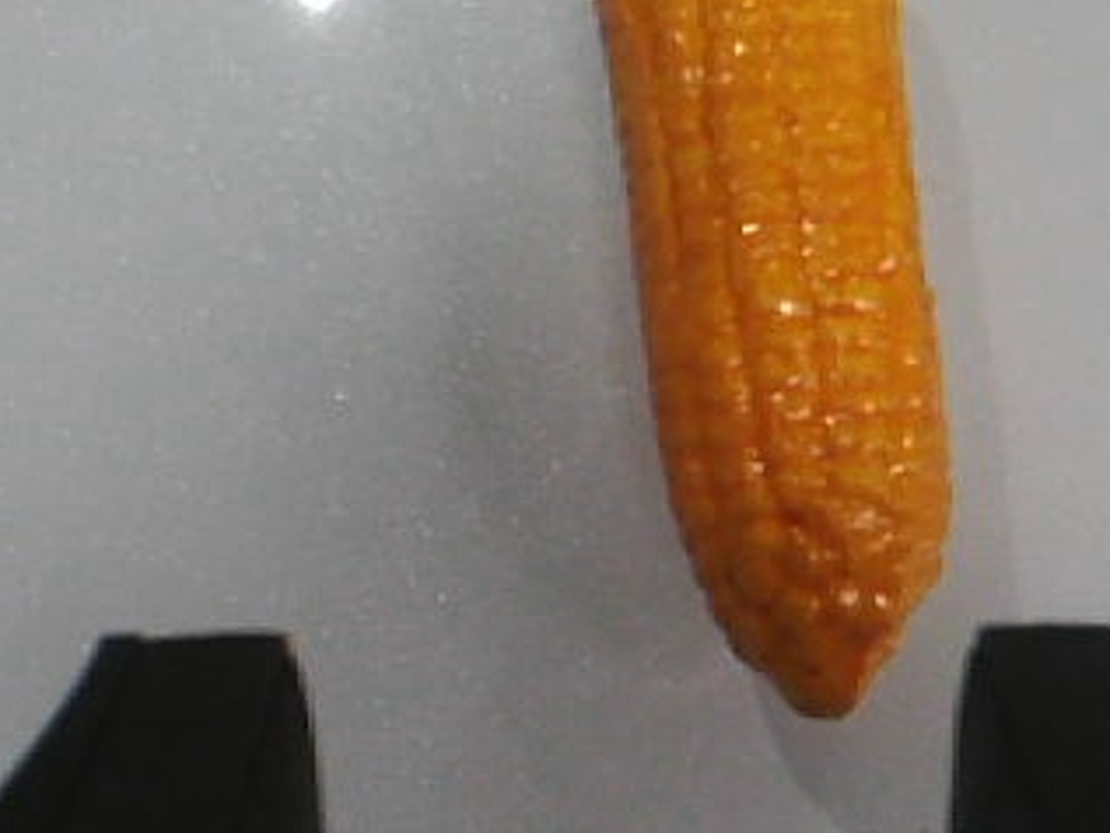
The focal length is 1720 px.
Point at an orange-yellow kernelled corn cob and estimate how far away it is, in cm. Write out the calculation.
Pixel: (782, 215)
Opposite edges: (634, 250), (919, 218)
Apparent size = √((919 − 634)² + (250 − 218)²) = 287 px
Real size ≈ 3.7 cm
Distance = focal length × real size ÷ apparent size = 1720 × 3.7 ÷ 287 = 22.2 cm
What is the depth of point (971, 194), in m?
0.263
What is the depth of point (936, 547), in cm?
20.9
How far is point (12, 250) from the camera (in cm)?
27.4
